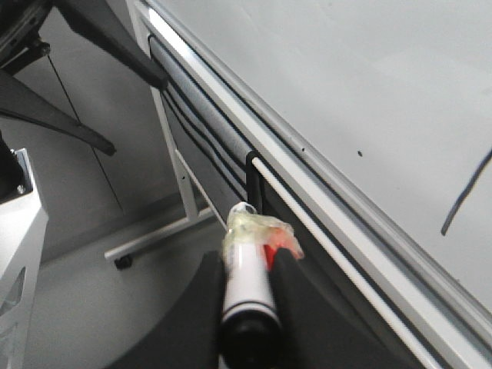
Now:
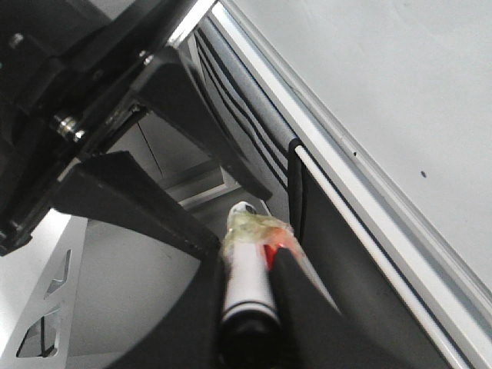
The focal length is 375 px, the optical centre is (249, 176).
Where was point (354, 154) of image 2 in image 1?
[302, 150]
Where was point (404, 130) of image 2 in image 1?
[340, 116]
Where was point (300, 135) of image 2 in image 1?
[257, 146]
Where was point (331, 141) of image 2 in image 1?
[283, 146]
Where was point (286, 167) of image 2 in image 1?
[245, 181]
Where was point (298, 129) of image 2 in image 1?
[255, 141]
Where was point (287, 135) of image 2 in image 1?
[244, 149]
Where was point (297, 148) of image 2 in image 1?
[253, 160]
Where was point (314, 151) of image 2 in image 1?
[269, 156]
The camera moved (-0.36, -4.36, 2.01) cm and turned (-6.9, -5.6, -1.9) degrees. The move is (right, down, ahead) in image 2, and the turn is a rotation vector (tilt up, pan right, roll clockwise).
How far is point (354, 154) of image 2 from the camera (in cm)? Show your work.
Match in image 1: (302, 150)
Lens distortion: small
With the camera's turn undone = (302, 150) rotated by (6.9, 5.6, 1.9) degrees = (343, 106)
Disparity in y = 106 - 154 = -48 px
Pixels from centre = 106 - 176 = -70 px
Depth = (focal length * move down - pixels from centre * move ahead) / disparity = (375 * (-4.36) - (-70) * 2.01) / (-48) = (-1635 - (-140.7)) / (-48) = -1494.3 / (-48) = 31.1 cm
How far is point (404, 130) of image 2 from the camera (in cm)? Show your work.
Match in image 1: (340, 116)
Lens distortion: small
With the camera's turn undone = (340, 116) rotated by (6.9, 5.6, 1.9) degrees = (386, 70)
Disparity in y = 70 - 130 = -60 px
Pixels from centre = 70 - 176 = -106 px
Depth = (focal length * move down - pixels from centre * move ahead) / disparity = (375 * (-4.36) - (-106) * 2.01) / (-60) = (-1635 - (-213.06)) / (-60) = -1421.94 / (-60) = 23.7 cm
